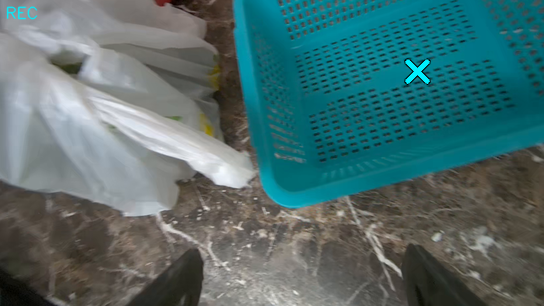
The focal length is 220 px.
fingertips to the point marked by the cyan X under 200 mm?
nope
